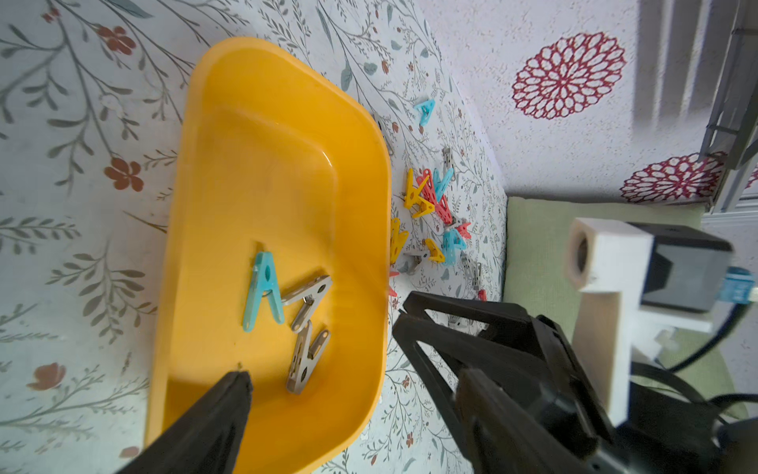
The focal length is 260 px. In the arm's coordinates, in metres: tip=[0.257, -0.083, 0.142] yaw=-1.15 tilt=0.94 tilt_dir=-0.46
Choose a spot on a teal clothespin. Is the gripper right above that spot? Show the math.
Teal clothespin: pixel (264, 285)
Spot straight below the gripper: (222, 322)
Gap right in the picture ≈ 0.026 m
Gap up in the picture ≈ 0.022 m
Picture right, in the arm's axes = (cos(yaw), sin(yaw)) = (cos(-1.15), sin(-1.15)) = (0.408, -0.913)
Picture up, in the arm's axes = (-sin(yaw), cos(yaw)) = (0.913, 0.408)
Move = gap right × picture right + gap up × picture up = 0.026 × (0.408, -0.913) + 0.022 × (0.913, 0.408) = (0.031, -0.015) m
New position = tip + move = (0.257, -0.083) + (0.031, -0.015) = (0.288, -0.098) m
Distance to move = √(0.031² + (-0.015)²) = 0.034 m
Lined up (within 0.02 m)? 0.034 ≥ 0.02, so no
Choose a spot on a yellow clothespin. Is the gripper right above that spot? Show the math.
Yellow clothespin: pixel (398, 237)
Spot straight below the gripper: (222, 322)
Gap right in the picture ≈ 0.228 m
Gap up in the picture ≈ 0.066 m
Picture right, in the arm's axes = (cos(yaw), sin(yaw)) = (cos(-1.15), sin(-1.15)) = (0.408, -0.913)
Picture up, in the arm's axes = (-sin(yaw), cos(yaw)) = (0.913, 0.408)
Move = gap right × picture right + gap up × picture up = 0.228 × (0.408, -0.913) + 0.066 × (0.913, 0.408) = (0.153, -0.181) m
New position = tip + move = (0.257, -0.083) + (0.153, -0.181) = (0.410, -0.264) m
Distance to move = √(0.153² + (-0.181)²) = 0.237 m
Lined up (within 0.02 m)? 0.237 ≥ 0.02, so no
